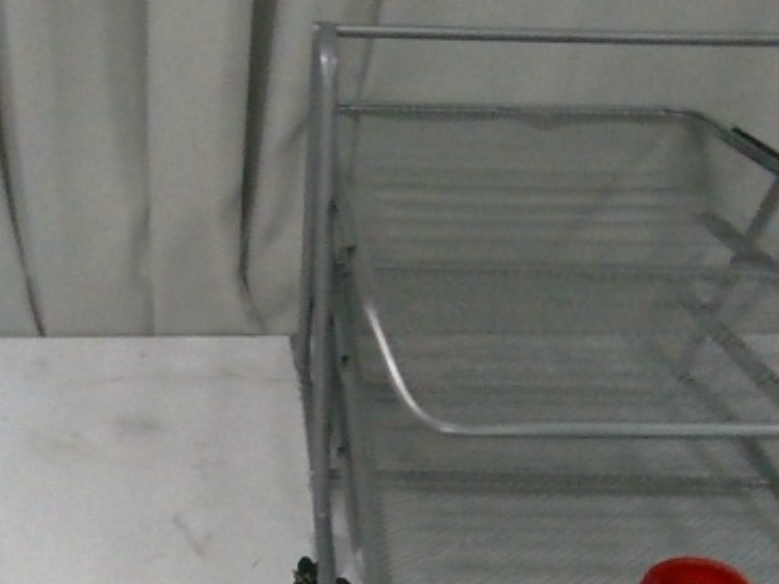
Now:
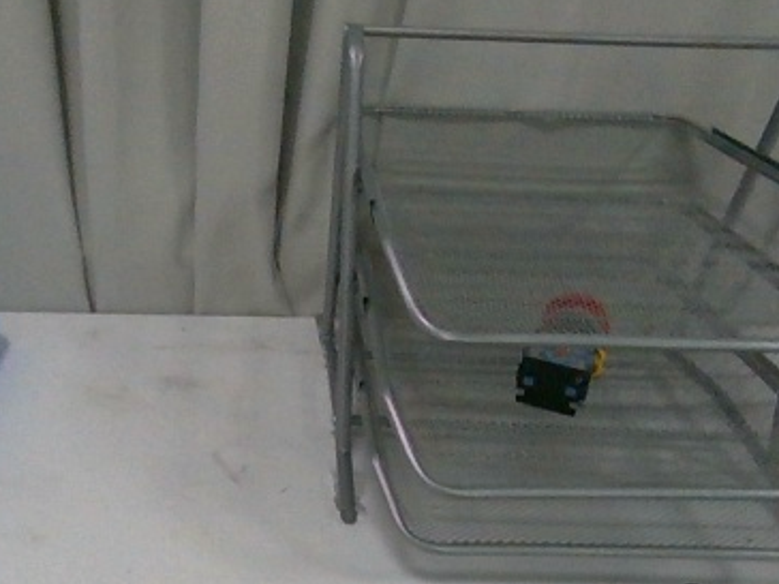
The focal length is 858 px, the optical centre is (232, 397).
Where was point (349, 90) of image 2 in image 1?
[321, 98]
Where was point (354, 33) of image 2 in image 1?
[325, 33]
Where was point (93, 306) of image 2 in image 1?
[41, 330]
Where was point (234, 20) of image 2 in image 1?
[186, 11]
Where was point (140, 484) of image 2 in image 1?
[90, 561]
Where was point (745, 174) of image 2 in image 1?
[775, 184]
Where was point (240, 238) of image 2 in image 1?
[202, 255]
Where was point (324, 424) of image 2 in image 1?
[300, 475]
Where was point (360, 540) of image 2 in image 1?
out of view
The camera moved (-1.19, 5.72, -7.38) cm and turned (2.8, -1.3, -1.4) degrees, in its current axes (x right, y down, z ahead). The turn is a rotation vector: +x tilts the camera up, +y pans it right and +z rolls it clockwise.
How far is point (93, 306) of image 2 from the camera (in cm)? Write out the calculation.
Match in image 1: (41, 330)
Lens distortion: small
Corrected for the turn = (41, 330) rotated by (-2.8, 1.3, 1.4) degrees = (63, 368)
Shift in y = 368 − 306 = 62 px
Pixels from centre = 368 − 397 = -29 px
Depth = (focal length × move down − pixels from centre × move ahead) ÷ shift = (858 × 5.72 − (-29) × (-7.38)) ÷ 62 = (4907.76 − 214.02) ÷ 62 = 4693.74 ÷ 62 = 75.7 cm
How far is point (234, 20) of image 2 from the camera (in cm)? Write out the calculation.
Match in image 1: (186, 11)
Lens distortion: small
Corrected for the turn = (186, 11) rotated by (-2.8, 1.3, 1.4) degrees = (215, 60)
Shift in y = 60 − 20 = 40 px
Pixels from centre = 60 − 397 = -337 px
Depth = (focal length × move down − pixels from centre × move ahead) ÷ shift = (858 × 5.72 − (-337) × (-7.38)) ÷ 40 = (4907.76 − 2487.06) ÷ 40 = 2420.7 ÷ 40 = 60.5 cm
